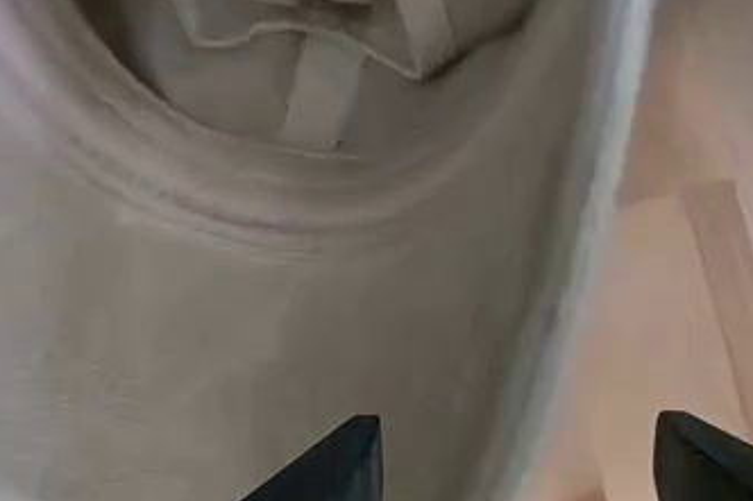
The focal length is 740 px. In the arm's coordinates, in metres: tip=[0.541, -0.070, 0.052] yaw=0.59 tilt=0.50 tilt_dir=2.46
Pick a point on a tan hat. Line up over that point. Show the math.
Tan hat: pixel (150, 284)
Going straight down, the gripper lands at: (539, 456)
Offset right in the image ≈ -0.090 m
Offset up in the image ≈ 0.035 m
Image right, in the arm's axes = (cos(yaw), sin(yaw)) = (cos(0.59), sin(0.59)) = (0.831, 0.556)
Image up, in the arm's axes = (-sin(yaw), cos(yaw)) = (-0.556, 0.831)
Move = offset right × image right + offset up × image up = -0.090 × (0.831, 0.556) + 0.035 × (-0.556, 0.831) = (-0.094, -0.021) m
New position = tip + move = (0.541, -0.070) + (-0.094, -0.021) = (0.447, -0.091) m
Length of the move = √((-0.094)² + (-0.021)²) = 0.096 m
Lined up already (within 0.02 m)? 0.096 ≥ 0.02, so no
